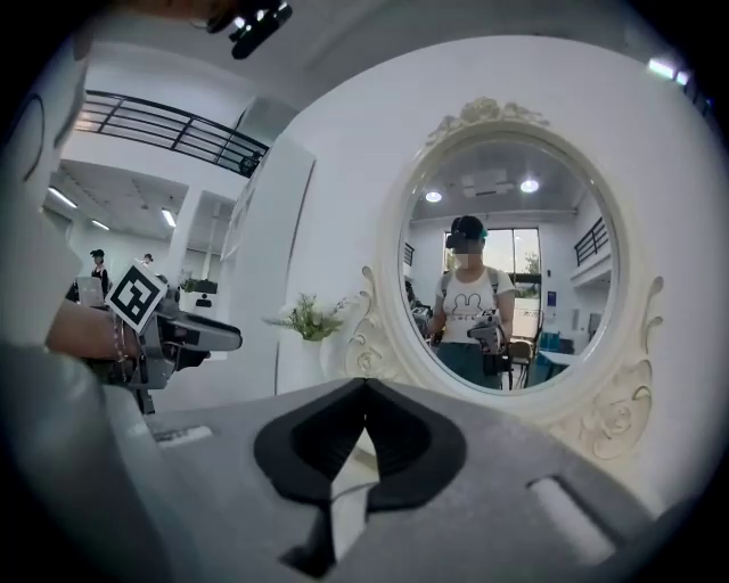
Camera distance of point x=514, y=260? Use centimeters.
approx. 27.4cm

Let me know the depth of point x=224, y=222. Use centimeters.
approx. 296.8cm

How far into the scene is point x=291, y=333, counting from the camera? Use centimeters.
approx. 71.8cm

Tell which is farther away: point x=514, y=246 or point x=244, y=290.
point x=244, y=290

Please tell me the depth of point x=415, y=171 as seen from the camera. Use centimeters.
approx. 37.0cm

